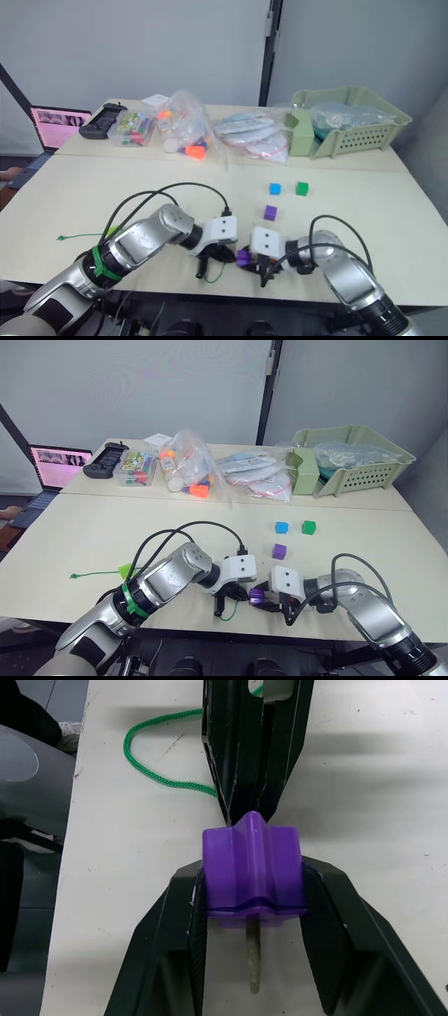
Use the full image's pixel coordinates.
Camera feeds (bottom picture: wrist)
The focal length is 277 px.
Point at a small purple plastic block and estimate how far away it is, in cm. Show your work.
Pixel: (254, 866)
Endpoints: (248, 812), (257, 916)
Apparent size = √((257 − 248)² + (916 − 812)²) = 104 px
True size ≈ 3.0 cm
Distance = focal length × true size / apparent size = 277 × 3.0 / 104 = 8.0 cm
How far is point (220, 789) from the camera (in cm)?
9.4
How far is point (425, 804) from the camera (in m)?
0.129
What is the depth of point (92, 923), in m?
0.102
